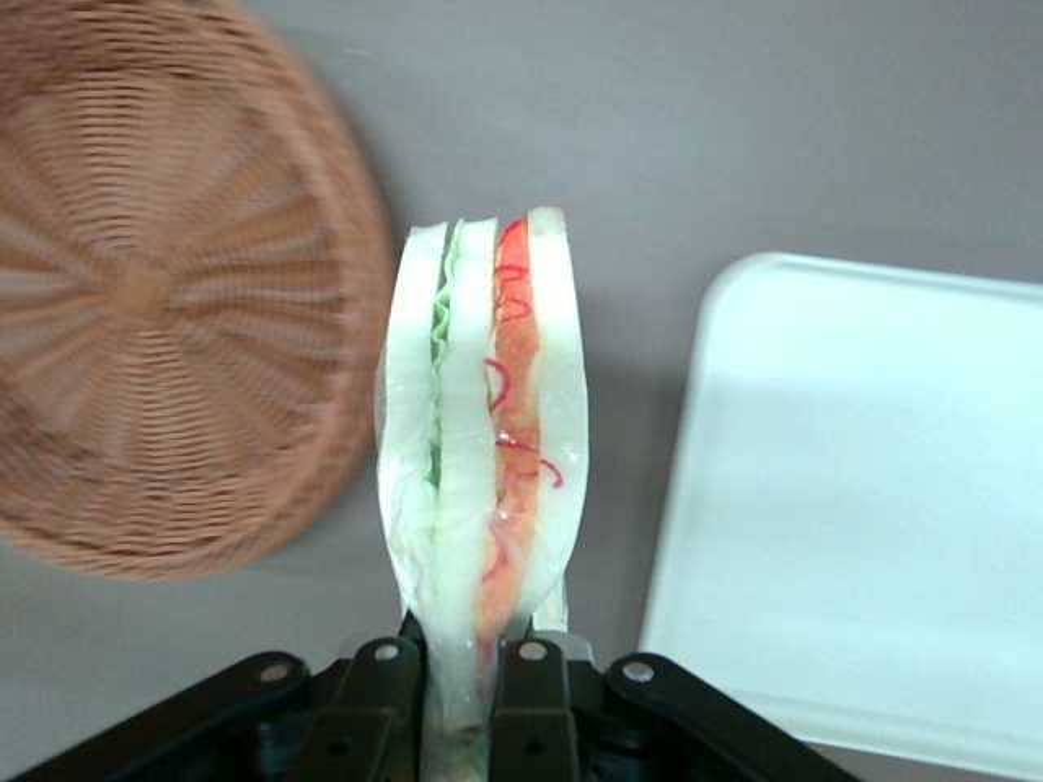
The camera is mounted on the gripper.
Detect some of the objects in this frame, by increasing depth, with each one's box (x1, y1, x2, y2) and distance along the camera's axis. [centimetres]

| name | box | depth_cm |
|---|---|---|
| brown wicker basket | [0, 0, 393, 578] | 32.6 |
| white plastic tray | [642, 254, 1043, 780] | 34.2 |

